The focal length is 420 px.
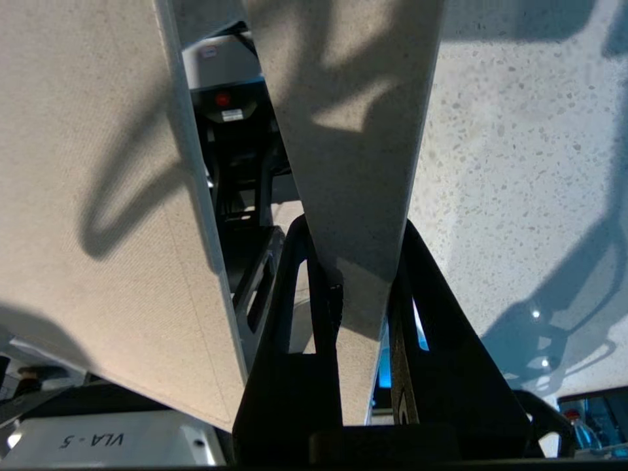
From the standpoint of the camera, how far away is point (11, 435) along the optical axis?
1.324ft

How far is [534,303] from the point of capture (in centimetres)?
33.9

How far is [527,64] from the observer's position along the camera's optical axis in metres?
0.201

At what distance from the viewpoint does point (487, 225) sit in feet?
0.911

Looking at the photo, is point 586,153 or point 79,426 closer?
point 586,153

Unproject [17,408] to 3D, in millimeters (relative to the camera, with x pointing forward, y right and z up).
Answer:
(421, -300, -175)

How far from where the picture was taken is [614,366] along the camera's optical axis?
0.408m

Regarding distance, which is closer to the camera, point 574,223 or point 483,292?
point 574,223

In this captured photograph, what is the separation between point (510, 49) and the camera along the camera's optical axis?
0.644 feet

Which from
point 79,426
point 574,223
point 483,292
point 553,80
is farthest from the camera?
point 79,426

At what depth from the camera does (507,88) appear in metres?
0.210

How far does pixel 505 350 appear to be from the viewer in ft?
1.281

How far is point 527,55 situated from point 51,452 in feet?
1.533

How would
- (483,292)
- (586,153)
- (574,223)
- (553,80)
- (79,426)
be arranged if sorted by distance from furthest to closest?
(79,426), (483,292), (574,223), (586,153), (553,80)

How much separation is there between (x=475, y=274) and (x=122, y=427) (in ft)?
1.094

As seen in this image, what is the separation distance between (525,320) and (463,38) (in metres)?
0.254

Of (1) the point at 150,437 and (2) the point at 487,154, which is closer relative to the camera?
(2) the point at 487,154

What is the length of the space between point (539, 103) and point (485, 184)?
0.181 feet

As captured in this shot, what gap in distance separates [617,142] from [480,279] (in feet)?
0.421

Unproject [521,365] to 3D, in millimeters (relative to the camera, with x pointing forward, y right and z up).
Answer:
(409, 201, -126)

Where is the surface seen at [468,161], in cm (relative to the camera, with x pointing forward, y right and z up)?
(24.3, 8.9, 4.2)

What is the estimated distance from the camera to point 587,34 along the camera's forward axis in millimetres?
191
